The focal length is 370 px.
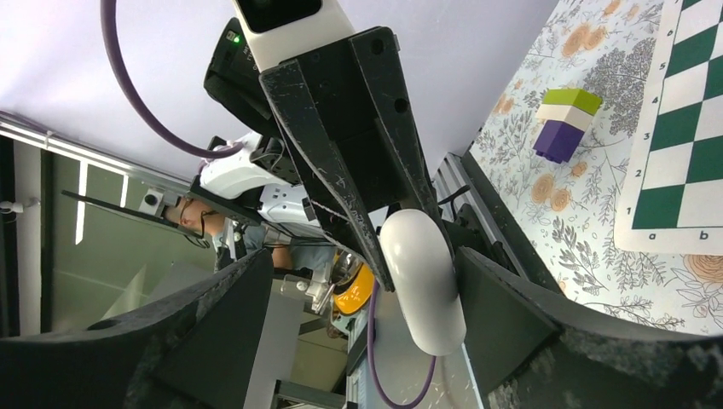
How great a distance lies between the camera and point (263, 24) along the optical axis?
19.3 cm

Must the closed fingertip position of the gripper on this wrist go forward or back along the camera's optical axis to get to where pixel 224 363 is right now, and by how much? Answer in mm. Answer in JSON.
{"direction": "back", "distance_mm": 50}

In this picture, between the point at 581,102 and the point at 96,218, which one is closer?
the point at 581,102

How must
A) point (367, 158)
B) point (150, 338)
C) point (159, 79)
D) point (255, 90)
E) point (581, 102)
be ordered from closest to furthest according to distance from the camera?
point (150, 338)
point (367, 158)
point (255, 90)
point (581, 102)
point (159, 79)

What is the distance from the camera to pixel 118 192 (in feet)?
8.23

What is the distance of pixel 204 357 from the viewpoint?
0.287ft

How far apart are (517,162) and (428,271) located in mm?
452

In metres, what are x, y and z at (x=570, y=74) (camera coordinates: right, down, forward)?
(0.275, -0.179, 0.488)

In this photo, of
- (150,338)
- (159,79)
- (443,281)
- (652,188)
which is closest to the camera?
(150,338)

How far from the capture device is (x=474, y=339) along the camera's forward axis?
0.12 metres

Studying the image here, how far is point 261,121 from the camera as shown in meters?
0.30

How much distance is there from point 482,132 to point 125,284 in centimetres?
331.4

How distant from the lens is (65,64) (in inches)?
28.33

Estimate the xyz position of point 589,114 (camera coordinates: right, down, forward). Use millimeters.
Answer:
(256, -107, 417)

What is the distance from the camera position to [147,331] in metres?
0.07

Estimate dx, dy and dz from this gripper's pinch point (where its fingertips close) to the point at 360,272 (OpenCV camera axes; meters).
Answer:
(-0.011, 0.145, 0.803)

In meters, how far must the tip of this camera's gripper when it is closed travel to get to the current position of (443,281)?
0.03

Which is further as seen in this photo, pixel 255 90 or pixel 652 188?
pixel 652 188

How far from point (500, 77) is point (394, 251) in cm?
69.6

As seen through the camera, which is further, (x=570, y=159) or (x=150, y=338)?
(x=570, y=159)

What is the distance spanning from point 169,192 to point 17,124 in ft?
1.03

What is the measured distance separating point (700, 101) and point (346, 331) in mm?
947

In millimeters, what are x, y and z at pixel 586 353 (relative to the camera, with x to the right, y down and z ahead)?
(37, 24, 61)

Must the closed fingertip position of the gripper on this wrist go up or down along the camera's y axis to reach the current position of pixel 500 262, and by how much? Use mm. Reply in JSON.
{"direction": "down", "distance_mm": 53}

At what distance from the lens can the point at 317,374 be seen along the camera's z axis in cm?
288.8

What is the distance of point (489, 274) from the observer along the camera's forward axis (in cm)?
10.9

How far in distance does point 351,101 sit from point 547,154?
0.33 metres
